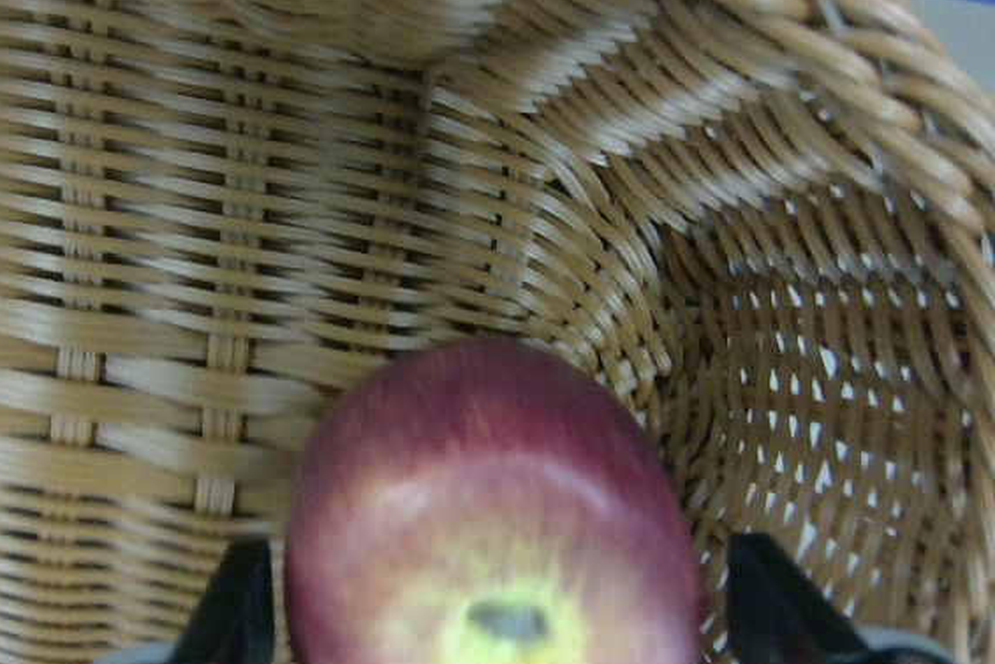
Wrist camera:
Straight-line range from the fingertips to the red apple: 3 centimetres.
